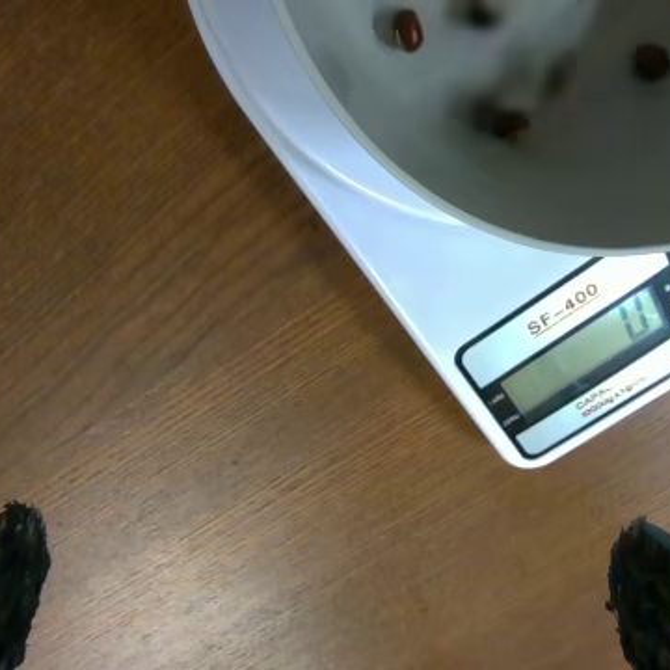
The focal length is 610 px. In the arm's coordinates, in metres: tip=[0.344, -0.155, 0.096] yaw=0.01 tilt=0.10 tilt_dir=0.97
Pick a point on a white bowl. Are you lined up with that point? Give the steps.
White bowl: pixel (650, 166)
Going straight down, the gripper lands at: (318, 321)
Error right in the picture ≈ 0.065 m
Error up in the picture ≈ 0.054 m
Picture right, in the arm's axes = (cos(yaw), sin(yaw)) = (cos(0.01), sin(0.01)) = (1.000, 0.010)
Picture up, in the arm's axes = (-sin(yaw), cos(yaw)) = (-0.010, 1.000)
Move = error right × picture right + error up × picture up = 0.065 × (1.000, 0.010) + 0.054 × (-0.010, 1.000) = (0.064, 0.055) m
New position = tip + move = (0.344, -0.155) + (0.064, 0.055) = (0.408, -0.100) m
Length of the move = √(0.064² + 0.055²) = 0.084 m
Lined up (within 0.02 m)? 0.084 ≥ 0.02, so no
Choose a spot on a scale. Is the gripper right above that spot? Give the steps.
Scale: pixel (559, 335)
Going straight down, the gripper lands at: (318, 321)
Error right in the picture ≈ 0.071 m
Error up in the picture ≈ 0.001 m
Picture right, in the arm's axes = (cos(yaw), sin(yaw)) = (cos(0.01), sin(0.01)) = (1.000, 0.010)
Picture up, in the arm's axes = (-sin(yaw), cos(yaw)) = (-0.010, 1.000)
Move = error right × picture right + error up × picture up = 0.071 × (1.000, 0.010) + 0.001 × (-0.010, 1.000) = (0.071, 0.002) m
New position = tip + move = (0.344, -0.155) + (0.071, 0.002) = (0.415, -0.153) m
Length of the move = √(0.071² + 0.002²) = 0.071 m
Lined up (within 0.02 m)? 0.071 ≥ 0.02, so no
